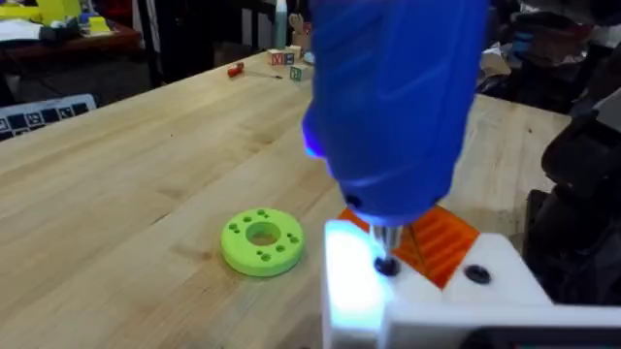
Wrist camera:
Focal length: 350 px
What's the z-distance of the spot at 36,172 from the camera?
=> That's 472 millimetres.
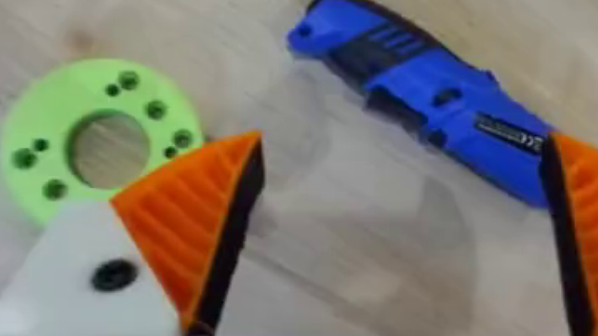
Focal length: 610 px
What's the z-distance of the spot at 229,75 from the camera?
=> That's 339 millimetres.
